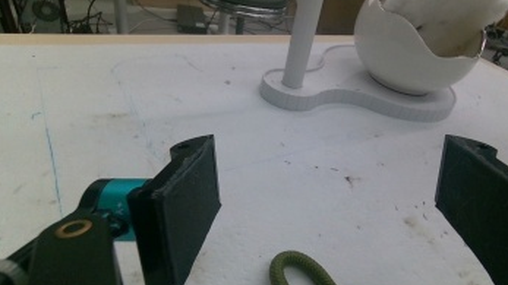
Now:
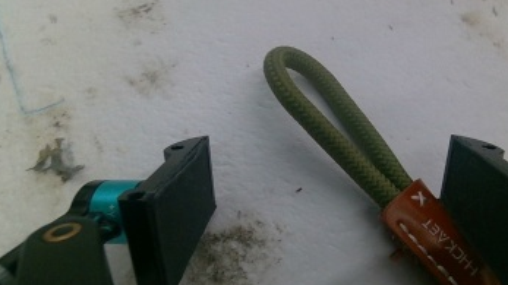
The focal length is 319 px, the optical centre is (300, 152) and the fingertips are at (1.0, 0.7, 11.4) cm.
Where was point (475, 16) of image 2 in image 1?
[412, 220]
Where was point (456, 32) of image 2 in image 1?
[402, 232]
